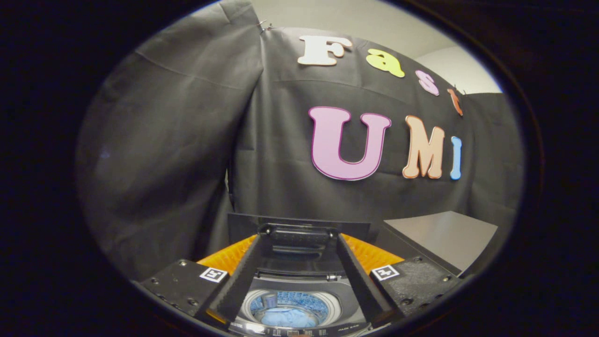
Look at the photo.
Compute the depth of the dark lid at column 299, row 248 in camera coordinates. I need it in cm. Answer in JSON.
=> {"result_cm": 33.2}
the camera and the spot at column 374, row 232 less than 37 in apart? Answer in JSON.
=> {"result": true}
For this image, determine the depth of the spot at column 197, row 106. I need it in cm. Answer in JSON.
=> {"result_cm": 26.5}
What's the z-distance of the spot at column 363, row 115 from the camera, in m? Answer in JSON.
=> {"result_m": 0.513}
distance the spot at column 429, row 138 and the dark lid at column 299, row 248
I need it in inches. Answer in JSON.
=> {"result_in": 29.7}
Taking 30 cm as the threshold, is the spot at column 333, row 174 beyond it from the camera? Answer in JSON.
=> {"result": true}
